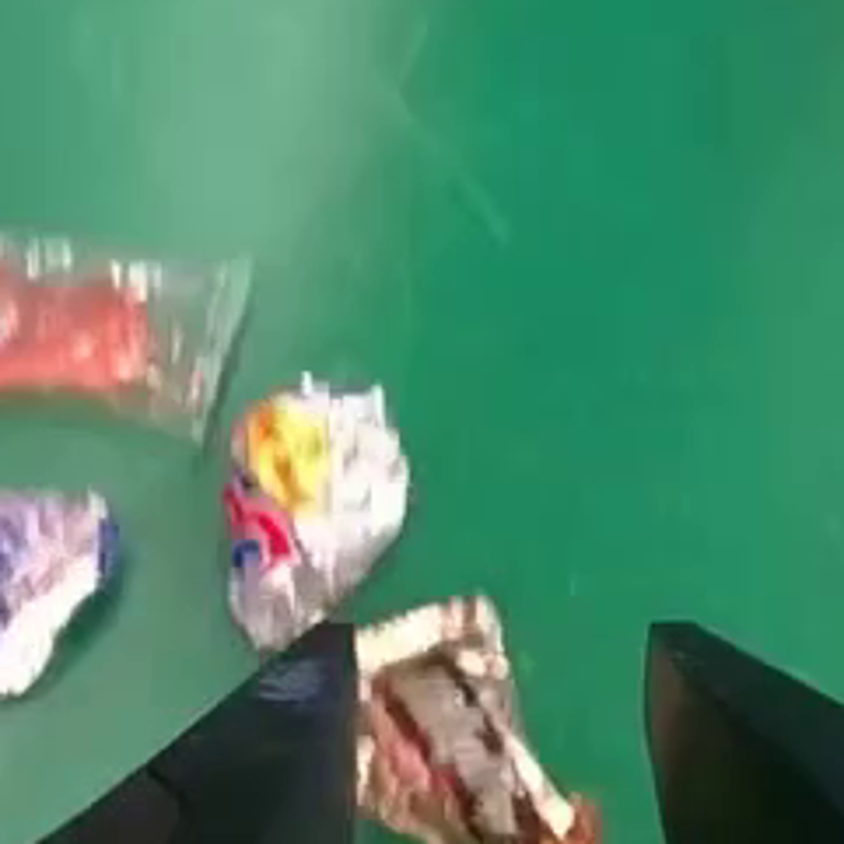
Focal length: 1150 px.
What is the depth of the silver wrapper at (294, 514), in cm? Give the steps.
Actual size: about 3.0 cm
Opposite edges: (225, 514), (404, 514)
Size in the image = 404 - 225 = 179 px
Depth = focal length * actual size / size in the image = 1150 * 3.0 / 179 = 19.3 cm
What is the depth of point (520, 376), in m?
0.215
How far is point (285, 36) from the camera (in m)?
0.232
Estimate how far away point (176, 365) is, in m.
0.201
